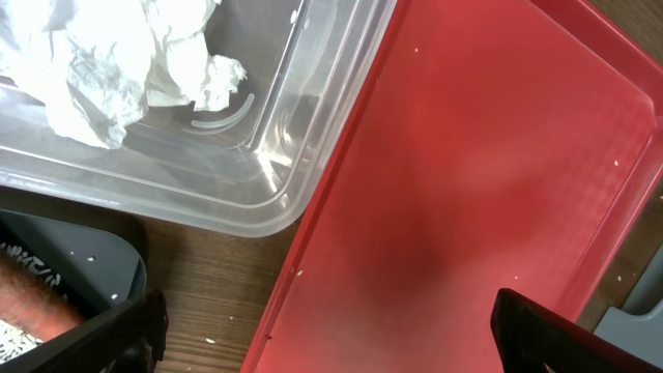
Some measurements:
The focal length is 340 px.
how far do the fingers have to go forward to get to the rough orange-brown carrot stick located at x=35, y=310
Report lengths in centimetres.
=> The rough orange-brown carrot stick located at x=35, y=310 is 6.3 centimetres ahead.
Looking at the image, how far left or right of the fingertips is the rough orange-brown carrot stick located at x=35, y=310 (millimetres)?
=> 162 millimetres to the left, approximately.
